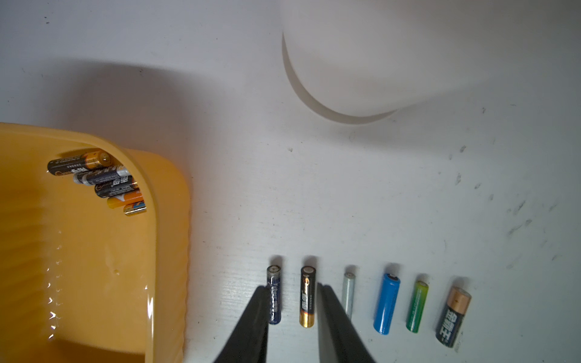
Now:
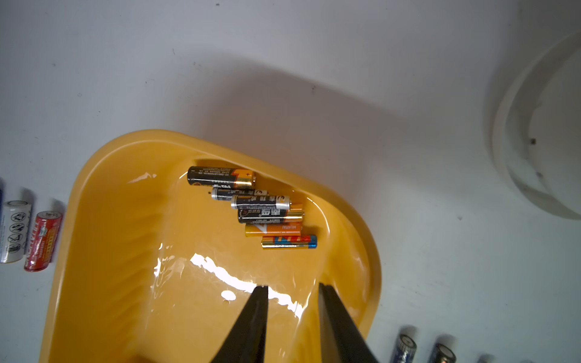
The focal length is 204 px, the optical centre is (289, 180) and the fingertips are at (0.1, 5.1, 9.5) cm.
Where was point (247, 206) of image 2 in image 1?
[96, 180]
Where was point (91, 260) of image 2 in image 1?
out of view
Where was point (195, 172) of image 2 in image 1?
[53, 163]
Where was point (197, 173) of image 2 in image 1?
[54, 163]
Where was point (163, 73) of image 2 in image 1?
[19, 90]
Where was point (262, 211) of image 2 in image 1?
[113, 182]
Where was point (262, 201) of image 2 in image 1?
[106, 172]
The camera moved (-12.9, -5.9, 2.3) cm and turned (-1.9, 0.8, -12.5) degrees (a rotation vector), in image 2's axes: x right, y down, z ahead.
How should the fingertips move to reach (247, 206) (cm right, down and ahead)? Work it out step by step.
Match in image 1: (96, 180)
Lens distortion: small
With the camera's turn undone = (96, 180) rotated by (1.9, -0.8, 12.5) degrees = (95, 130)
Disparity in x = 95 − 247 = -152 px
Pixels from centre = 95 − 289 = -194 px
Depth = (focal length × move right − pixels from centre × move ahead) / disparity = (204 × (-12.9) − (-194) × 2.3) / (-152) = (-2631.6 − (-446.2)) / (-152) = -2185.4 / (-152) = 14.4 cm
Right of the camera = (x − centre x) × depth / focal length = (247 − 289) × 14.4 / 204 = -3.0 cm
Down from the camera = (y − centre y) × depth / focal length = (206 − 180) × 14.4 / 204 = 1.8 cm
Offset = (right, down, depth) − fingertips = (-3.0, 1.8, 14.4) − (0.1, 5.1, 9.5) = (-3.1, -3.3, 4.9) cm
Between the fingers? no
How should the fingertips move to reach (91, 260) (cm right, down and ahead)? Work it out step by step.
Match in image 1: out of view, so can't triangulate
Depth by eye ≈ 12.6 cm
Right of the camera ≈ -12.3 cm
Down from the camera ≈ 4.7 cm
Offset = (right, down, depth) − fingertips = (-12.3, 4.7, 12.6) − (0.1, 5.1, 9.5) = (-12.4, -0.4, 3.1) cm
Between the fingers? no
